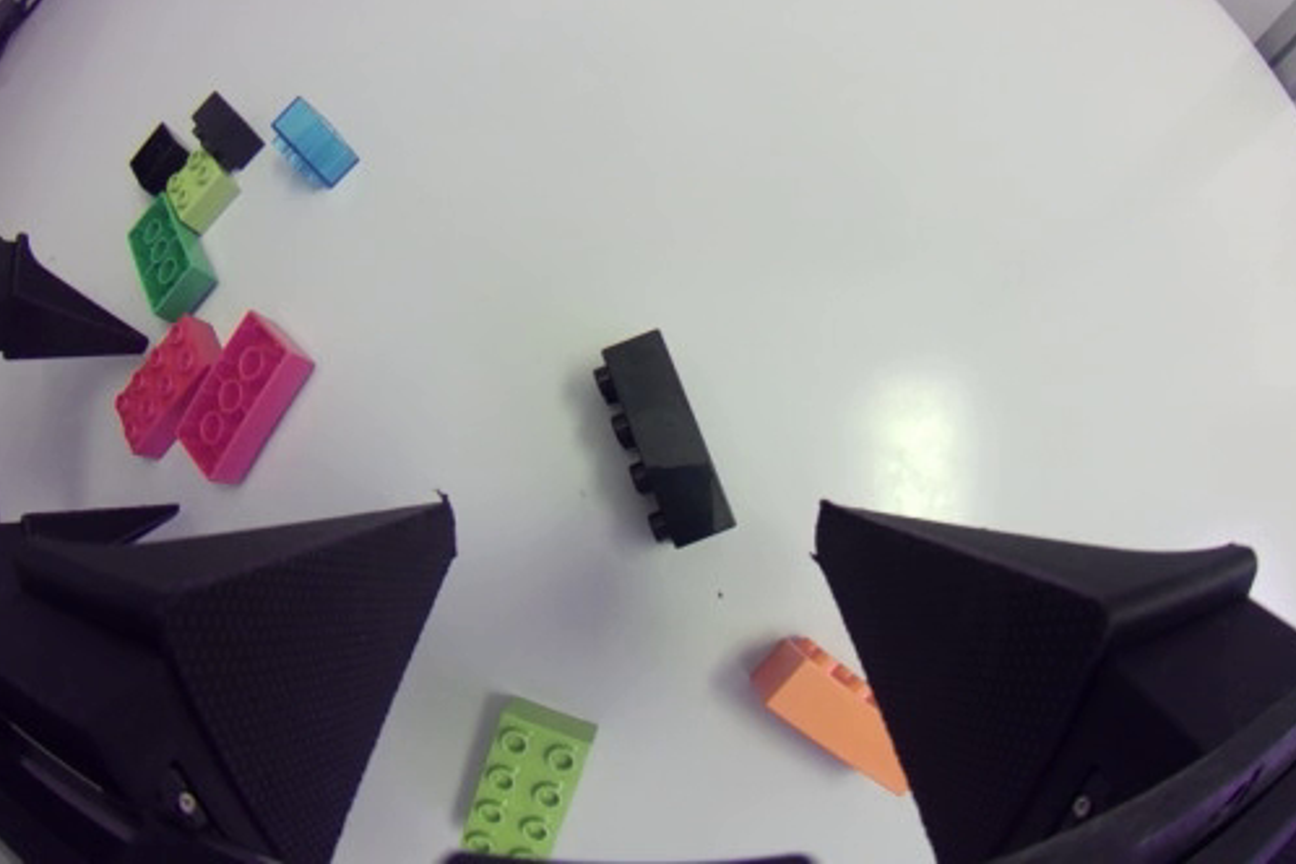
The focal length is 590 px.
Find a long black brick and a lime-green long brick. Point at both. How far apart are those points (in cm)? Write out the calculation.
Long black brick: at (667, 435), depth: about 17.1 cm
Lime-green long brick: at (529, 774), depth: about 15.8 cm
Difference in the image plane: about 12.2 cm
Depth difference = 17.1 - 15.8 = 1.3 cm
Straight-line distance = sqrt(difference in the image plane^2 + depth difference^2) = sqrt(12.2^2 + 1.3^2) = 12.3 cm
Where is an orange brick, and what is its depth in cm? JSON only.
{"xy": [826, 706], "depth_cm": 14.9}
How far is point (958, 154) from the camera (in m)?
0.225
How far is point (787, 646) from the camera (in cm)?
17.4
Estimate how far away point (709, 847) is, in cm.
16.4
